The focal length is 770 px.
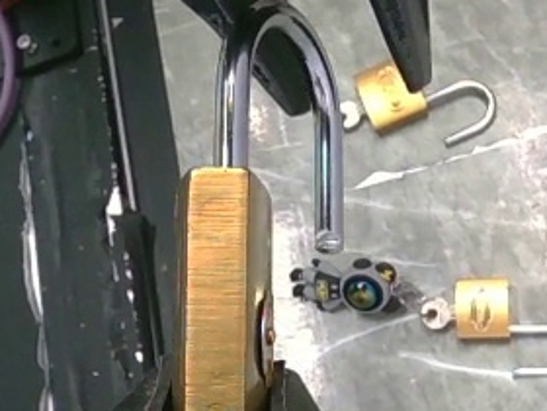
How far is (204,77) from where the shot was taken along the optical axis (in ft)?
1.62

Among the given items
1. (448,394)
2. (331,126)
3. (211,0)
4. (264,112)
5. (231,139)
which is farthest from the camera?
(264,112)

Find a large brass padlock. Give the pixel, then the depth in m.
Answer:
(221,318), 0.115 m

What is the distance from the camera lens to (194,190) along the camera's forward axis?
11.8 cm

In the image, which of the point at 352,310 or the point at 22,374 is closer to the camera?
the point at 352,310

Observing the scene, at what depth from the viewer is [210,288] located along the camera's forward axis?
11.6 cm

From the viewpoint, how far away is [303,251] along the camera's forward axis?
1.418 ft

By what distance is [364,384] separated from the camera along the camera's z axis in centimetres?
39.7

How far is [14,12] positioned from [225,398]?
0.50 meters

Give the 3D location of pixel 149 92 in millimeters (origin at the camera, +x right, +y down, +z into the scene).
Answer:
(-80, -72, 505)

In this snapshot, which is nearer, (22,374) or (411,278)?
(411,278)

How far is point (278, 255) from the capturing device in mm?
436

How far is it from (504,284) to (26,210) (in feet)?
0.98

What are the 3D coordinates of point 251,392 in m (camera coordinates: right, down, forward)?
(-0.003, 0.028, 0.114)

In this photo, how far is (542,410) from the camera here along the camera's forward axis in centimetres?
36.7

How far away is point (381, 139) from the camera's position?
1.449ft

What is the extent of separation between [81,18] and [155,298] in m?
0.20

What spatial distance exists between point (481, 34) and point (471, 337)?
17.2 cm
